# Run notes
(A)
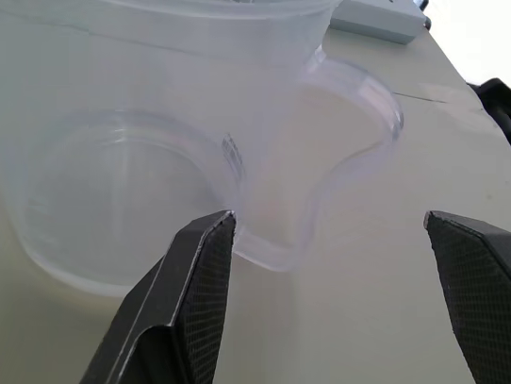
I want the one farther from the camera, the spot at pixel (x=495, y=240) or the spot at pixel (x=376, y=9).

The more distant is the spot at pixel (x=376, y=9).

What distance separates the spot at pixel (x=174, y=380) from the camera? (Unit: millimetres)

61 millimetres, roughly.

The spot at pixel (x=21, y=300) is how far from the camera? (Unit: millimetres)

It's 116 millimetres away.

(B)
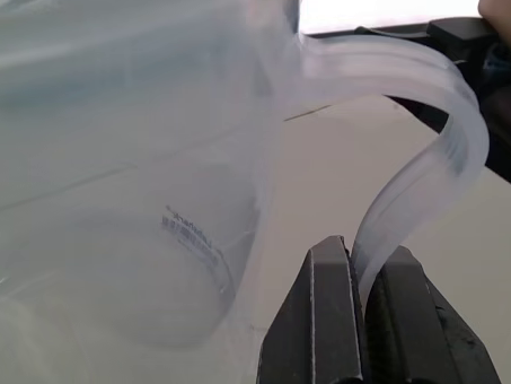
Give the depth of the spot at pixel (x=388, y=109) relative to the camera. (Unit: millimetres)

Roughly 309 millimetres.

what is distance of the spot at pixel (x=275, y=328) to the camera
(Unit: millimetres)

Looks like 66 millimetres.

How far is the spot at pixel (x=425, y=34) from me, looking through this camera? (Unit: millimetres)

Estimated at 751 millimetres.

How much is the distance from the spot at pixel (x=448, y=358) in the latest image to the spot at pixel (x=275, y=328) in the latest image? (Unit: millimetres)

Just about 25 millimetres.

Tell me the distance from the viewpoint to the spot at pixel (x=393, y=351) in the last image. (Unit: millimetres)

I'd estimate 61 millimetres.

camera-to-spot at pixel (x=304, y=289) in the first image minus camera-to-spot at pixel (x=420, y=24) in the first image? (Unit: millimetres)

I'd say -218 millimetres.

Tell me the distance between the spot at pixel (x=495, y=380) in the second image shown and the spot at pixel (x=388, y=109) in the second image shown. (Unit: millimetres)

Straight line: 271 millimetres.

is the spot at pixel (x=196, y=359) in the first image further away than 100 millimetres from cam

no

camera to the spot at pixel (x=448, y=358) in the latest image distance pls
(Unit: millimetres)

Depth: 59 millimetres.

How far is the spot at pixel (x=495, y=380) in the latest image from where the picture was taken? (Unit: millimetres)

It's about 58 millimetres away.

